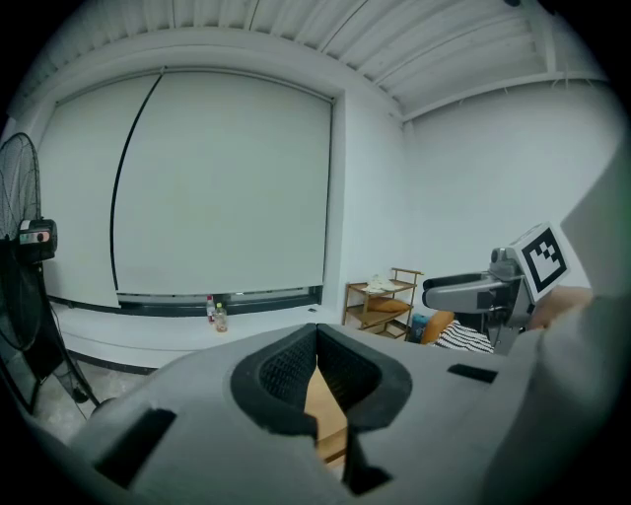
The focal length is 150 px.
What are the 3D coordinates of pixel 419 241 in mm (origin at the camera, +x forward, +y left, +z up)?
(1587, -1233, 135)

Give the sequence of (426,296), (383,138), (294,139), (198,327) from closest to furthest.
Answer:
(426,296) < (198,327) < (294,139) < (383,138)

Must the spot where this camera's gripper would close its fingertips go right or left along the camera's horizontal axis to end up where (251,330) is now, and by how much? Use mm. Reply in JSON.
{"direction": "left", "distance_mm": 489}

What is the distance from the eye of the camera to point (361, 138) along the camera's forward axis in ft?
3.964

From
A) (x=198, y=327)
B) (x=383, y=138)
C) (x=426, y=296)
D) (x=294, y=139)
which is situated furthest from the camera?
(x=383, y=138)

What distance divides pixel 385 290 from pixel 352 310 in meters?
0.365

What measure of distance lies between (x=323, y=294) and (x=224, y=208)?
3.761ft

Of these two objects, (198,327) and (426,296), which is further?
(198,327)

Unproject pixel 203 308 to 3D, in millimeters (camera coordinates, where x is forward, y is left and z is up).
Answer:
(1066, 982, -485)

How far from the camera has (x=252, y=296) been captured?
4.343 feet

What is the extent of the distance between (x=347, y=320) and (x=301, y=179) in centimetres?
133.5

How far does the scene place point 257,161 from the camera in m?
1.012

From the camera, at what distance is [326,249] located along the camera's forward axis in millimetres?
1395

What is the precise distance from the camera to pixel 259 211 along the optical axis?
107.7cm

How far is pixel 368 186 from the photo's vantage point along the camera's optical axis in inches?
50.77

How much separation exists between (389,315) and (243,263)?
128.9 cm

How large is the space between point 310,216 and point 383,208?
29.52 inches

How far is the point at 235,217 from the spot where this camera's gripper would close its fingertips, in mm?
1117

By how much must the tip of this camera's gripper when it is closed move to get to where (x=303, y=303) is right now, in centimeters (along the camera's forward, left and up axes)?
(136.2, 14.9, -46.8)

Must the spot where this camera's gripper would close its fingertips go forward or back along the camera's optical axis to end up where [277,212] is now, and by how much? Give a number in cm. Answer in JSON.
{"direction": "forward", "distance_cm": 103.4}

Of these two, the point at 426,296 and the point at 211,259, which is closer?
the point at 426,296

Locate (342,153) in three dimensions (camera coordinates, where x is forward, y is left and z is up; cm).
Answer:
(117.3, -22.7, 88.1)

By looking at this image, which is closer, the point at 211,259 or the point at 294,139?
the point at 211,259

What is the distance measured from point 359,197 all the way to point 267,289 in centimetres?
111.5

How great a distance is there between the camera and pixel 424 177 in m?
1.468

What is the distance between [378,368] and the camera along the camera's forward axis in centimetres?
5.5

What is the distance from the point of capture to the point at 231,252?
39.87 inches
